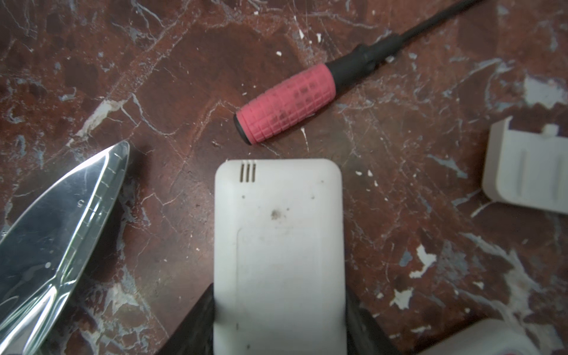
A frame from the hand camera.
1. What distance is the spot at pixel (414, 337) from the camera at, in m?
Somewhere near 0.107 metres.
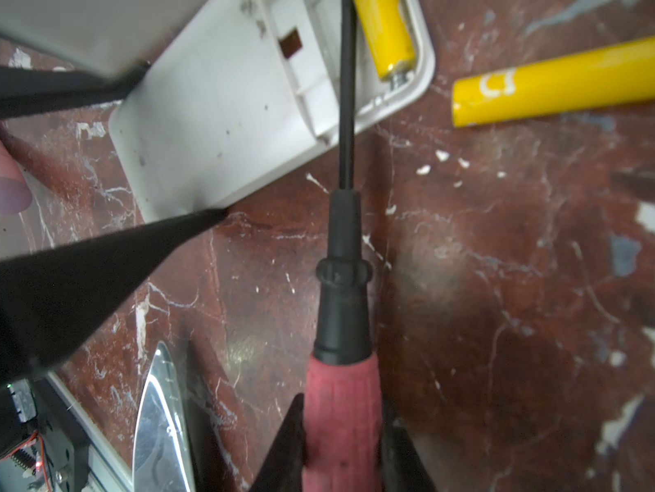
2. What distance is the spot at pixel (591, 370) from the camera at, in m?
Somewhere near 0.066 metres.
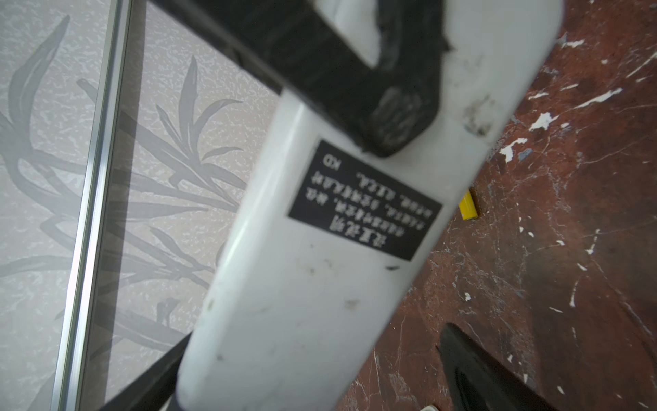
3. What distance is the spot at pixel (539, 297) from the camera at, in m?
Somewhere near 0.146 metres.
